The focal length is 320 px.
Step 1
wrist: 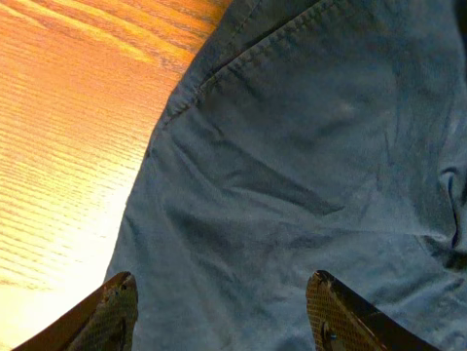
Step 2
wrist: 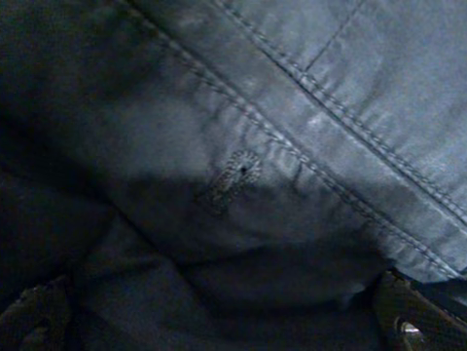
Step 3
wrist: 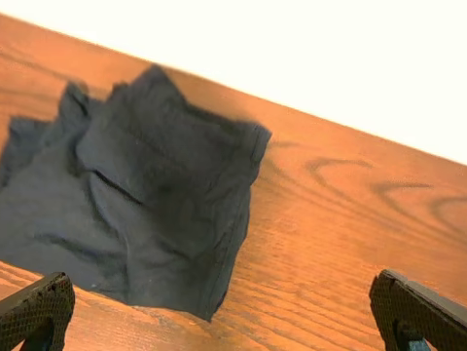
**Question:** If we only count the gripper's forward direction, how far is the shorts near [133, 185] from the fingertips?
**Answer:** Approximately 0.248 metres

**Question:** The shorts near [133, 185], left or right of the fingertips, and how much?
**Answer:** 0.102 metres to the left

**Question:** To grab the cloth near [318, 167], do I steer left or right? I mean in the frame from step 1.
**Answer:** Right

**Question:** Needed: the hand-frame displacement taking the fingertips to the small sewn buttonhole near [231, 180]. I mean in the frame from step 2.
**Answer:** 0.003 metres to the right, 0.027 metres up and 0.019 metres forward

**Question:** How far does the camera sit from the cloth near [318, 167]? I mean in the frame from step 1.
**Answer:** Approximately 0.226 metres

